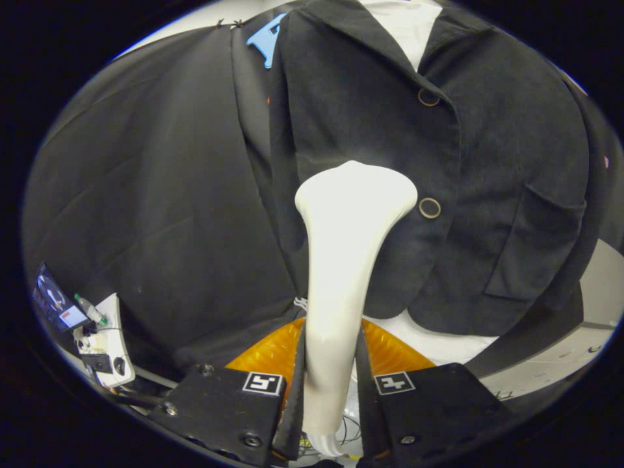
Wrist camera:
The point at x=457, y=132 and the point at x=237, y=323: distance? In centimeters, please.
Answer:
144.8 centimeters
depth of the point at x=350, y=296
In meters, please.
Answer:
0.117 meters
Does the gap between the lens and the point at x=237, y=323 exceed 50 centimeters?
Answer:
Yes
